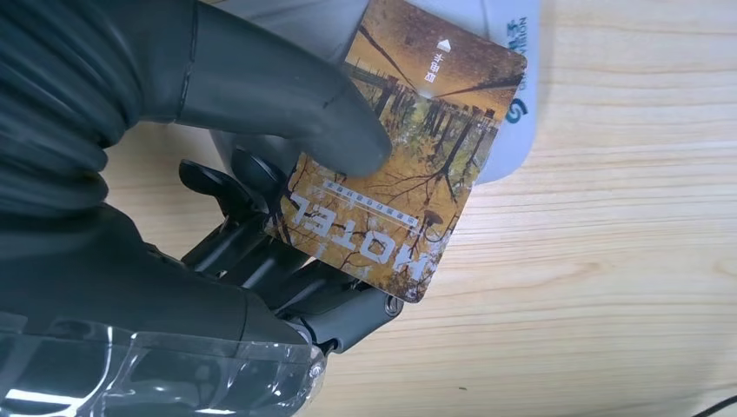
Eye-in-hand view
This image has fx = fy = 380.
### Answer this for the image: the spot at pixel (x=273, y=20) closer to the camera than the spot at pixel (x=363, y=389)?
Yes.

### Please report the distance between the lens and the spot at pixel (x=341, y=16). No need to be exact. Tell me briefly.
6 inches, roughly.

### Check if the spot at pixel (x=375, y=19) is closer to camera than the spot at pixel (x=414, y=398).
Yes.

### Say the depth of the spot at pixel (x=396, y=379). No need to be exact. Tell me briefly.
Roughly 10 inches from the viewpoint.

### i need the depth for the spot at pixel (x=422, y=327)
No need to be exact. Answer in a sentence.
That's 10 inches.

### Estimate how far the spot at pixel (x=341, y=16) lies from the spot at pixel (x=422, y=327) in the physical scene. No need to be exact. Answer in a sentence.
My estimate is 7 inches.

